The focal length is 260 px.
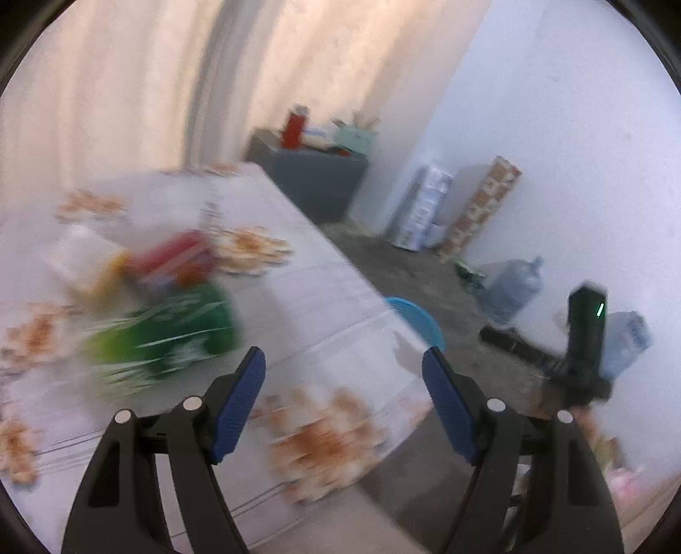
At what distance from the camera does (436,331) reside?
0.789m

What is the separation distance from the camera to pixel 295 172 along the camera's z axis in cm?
102.2

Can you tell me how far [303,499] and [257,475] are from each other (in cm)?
4.6

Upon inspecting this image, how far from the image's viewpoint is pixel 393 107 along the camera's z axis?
3.807 ft

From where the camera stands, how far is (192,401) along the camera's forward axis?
7.0 centimetres

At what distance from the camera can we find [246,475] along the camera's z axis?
0.557 feet

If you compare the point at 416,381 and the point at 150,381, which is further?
the point at 416,381

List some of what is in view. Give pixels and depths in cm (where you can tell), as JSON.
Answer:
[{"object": "boxes", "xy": [421, 209], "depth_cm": 137.3}, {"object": "grey cabinet", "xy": [314, 183], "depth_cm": 112.9}, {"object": "red packet", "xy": [174, 256], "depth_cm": 22.1}, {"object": "white wall", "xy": [553, 107]}, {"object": "green packet", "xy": [165, 337], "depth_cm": 17.0}, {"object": "floral-clothed worktop", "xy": [323, 307], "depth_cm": 33.3}]

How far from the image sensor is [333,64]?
935mm

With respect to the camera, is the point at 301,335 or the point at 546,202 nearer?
the point at 301,335

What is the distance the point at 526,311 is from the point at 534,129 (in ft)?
3.756

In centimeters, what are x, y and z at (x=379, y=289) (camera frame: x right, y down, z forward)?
(17.5, 1.1, 118.0)

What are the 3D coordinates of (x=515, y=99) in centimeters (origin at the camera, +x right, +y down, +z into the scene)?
(108.0, -115.2, 102.6)

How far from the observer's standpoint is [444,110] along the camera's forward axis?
3.389 feet

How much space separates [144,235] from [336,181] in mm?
1024

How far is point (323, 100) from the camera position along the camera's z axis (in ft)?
3.584

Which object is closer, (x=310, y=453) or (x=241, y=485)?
(x=241, y=485)

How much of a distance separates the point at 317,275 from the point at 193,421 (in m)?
0.314
